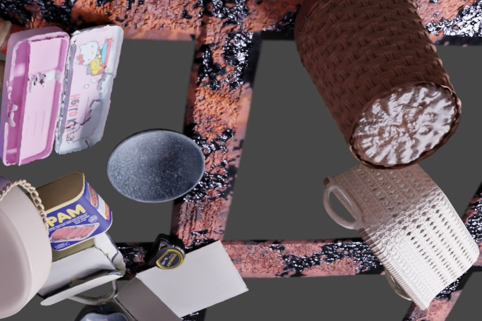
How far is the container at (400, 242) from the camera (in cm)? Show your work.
Opposite edges: (351, 167), (452, 283)
Physical size: about 23.1 cm
Apparent size = sqrt((452 - 351)^2 + (283 - 167)^2) = 154 px
Focal length: about 650 px
Depth = focal length * physical size / apparent size = 650 * 23.1 / 154 = 97.5 cm
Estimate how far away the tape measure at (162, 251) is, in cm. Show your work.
Opposite edges: (146, 255), (185, 255)
Physical size: about 6.6 cm
Apparent size = 185 - 146 = 39 px
Depth = focal length * physical size / apparent size = 650 * 6.6 / 39 = 110.0 cm
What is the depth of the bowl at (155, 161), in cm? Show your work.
Opposite edges: (106, 166), (205, 166)
Physical size: about 13.9 cm
Apparent size = 205 - 106 = 99 px
Depth = focal length * physical size / apparent size = 650 * 13.9 / 99 = 91.3 cm
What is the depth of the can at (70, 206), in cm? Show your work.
Opposite edges: (49, 236), (111, 210)
Physical size: about 10.2 cm
Apparent size = sqrt((111 - 49)^2 + (236 - 210)^2) = 67 px
Depth = focal length * physical size / apparent size = 650 * 10.2 / 67 = 99.0 cm
